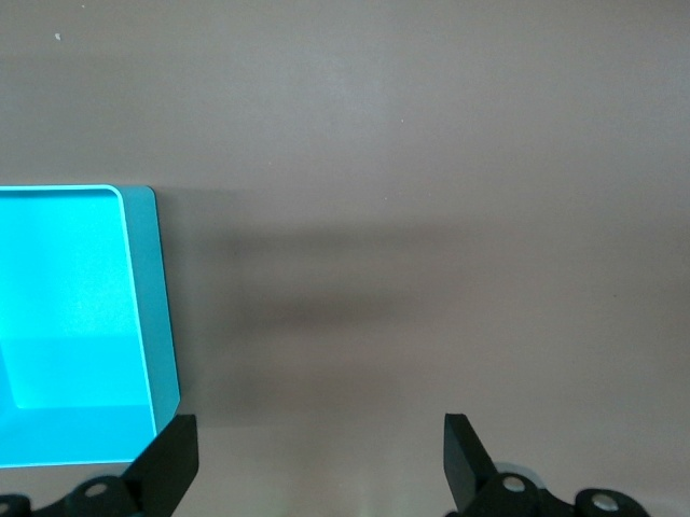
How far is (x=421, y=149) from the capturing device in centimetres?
49.7

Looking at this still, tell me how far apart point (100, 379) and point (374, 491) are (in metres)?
0.429

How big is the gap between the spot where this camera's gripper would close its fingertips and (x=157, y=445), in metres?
0.062

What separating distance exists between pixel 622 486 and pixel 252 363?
61.0 cm

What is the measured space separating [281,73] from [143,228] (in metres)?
0.234

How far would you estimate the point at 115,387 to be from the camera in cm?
56.8

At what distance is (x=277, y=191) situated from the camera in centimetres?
50.4

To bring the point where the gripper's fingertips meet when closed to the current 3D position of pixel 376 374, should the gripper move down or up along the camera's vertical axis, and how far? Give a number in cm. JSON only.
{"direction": "down", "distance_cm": 9.2}

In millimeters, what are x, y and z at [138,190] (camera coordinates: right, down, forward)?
(-233, -81, 461)

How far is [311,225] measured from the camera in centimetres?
51.7

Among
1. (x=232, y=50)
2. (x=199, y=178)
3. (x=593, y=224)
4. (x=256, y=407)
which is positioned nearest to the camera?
(x=232, y=50)

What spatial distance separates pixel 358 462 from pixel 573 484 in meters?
0.343

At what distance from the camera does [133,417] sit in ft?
1.803

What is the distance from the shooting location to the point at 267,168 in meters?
0.496

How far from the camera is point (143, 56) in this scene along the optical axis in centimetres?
45.6

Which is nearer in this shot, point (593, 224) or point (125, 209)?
point (125, 209)

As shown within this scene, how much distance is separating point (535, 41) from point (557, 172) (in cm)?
15.4

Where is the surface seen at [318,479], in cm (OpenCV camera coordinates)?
(-4.5, 32.7, 62.6)

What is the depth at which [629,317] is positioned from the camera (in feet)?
1.877

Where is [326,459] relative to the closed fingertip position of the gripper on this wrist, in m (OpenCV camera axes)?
(-0.023, 0.228, 0.452)

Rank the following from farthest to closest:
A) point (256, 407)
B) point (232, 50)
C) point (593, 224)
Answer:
point (256, 407) > point (593, 224) > point (232, 50)

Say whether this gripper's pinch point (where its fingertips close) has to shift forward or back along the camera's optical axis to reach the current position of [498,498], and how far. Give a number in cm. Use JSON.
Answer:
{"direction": "back", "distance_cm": 6.6}

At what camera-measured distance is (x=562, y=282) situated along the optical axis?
1.814 feet

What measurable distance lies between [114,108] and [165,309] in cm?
24.3

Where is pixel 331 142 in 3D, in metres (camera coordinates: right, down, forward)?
(-0.020, -0.142, 0.491)

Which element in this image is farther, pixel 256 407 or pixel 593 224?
pixel 256 407

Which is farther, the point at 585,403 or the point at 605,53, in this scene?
the point at 585,403
